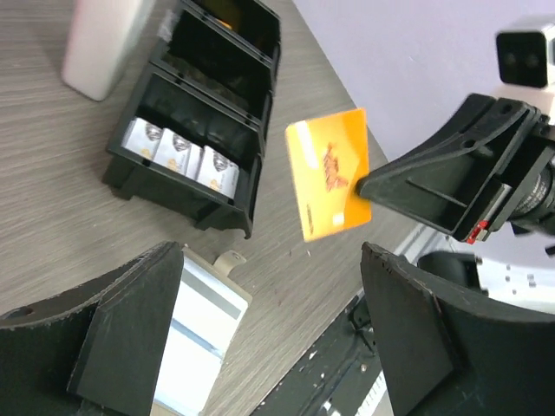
Prompt: Would the gold card at pixel (326, 146) slide through a gap that the black tray at pixel (132, 173) only barely fits through?
Response: Yes.

Prompt: Would a computed width ratio of the black tray at pixel (132, 173) over the gold card at pixel (326, 146) above one be a mistake?
Response: No.

